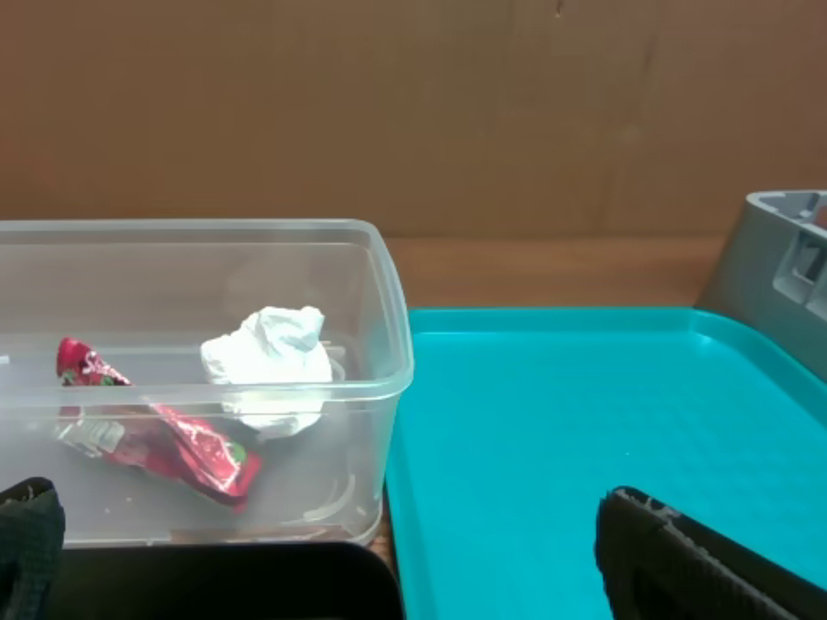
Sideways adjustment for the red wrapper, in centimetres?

left 7.3 centimeters

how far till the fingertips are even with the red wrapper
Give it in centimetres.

~12.4 centimeters

